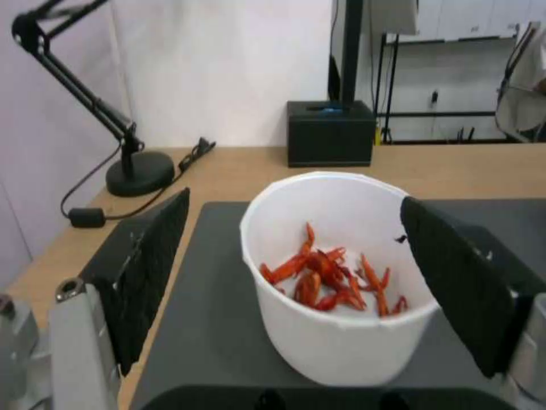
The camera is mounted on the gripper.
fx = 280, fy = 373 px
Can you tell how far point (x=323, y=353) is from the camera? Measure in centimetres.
I'd estimate 24.6 centimetres.
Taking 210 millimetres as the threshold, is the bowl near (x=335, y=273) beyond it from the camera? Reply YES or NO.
YES
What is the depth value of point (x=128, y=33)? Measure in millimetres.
It's about 675 millimetres away.
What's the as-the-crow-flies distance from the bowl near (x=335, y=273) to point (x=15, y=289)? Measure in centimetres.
Around 44.3 centimetres.
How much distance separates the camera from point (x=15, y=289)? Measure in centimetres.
38.0 centimetres, roughly.
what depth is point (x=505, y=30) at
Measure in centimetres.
I'd estimate 248.6 centimetres.
